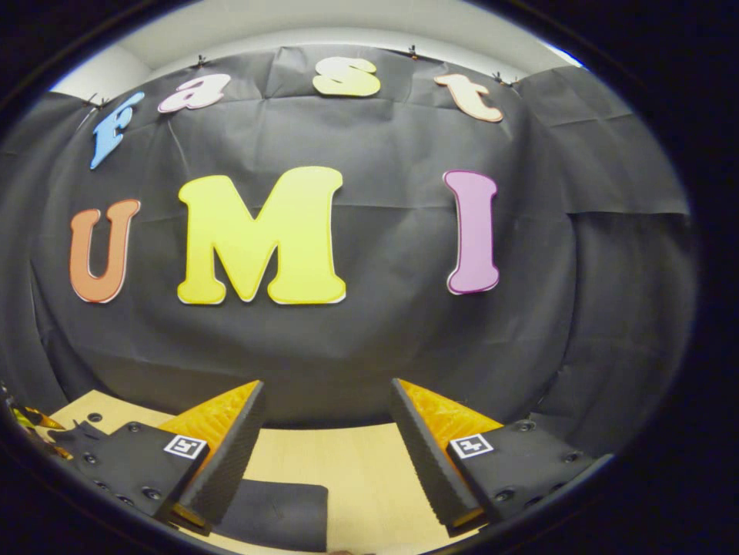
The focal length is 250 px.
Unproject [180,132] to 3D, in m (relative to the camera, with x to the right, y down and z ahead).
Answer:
(-0.514, -0.490, 0.438)

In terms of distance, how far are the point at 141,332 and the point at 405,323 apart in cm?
61.7

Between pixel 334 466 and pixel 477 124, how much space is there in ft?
3.49

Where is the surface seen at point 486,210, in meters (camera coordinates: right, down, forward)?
(0.275, -0.173, 0.509)

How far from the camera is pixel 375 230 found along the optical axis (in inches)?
19.84

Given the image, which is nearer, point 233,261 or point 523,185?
point 233,261

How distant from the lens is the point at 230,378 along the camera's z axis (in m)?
0.44

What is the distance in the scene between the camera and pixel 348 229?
1.627 ft

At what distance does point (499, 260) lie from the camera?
54.1 centimetres

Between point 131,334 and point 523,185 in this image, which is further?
point 523,185

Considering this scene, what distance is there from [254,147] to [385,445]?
846mm

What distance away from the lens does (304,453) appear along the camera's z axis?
379mm

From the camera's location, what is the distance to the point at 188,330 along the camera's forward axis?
41.4 cm

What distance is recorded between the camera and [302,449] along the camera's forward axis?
0.40 meters

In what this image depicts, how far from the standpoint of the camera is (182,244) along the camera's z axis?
1.423ft

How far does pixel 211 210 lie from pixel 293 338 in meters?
0.37
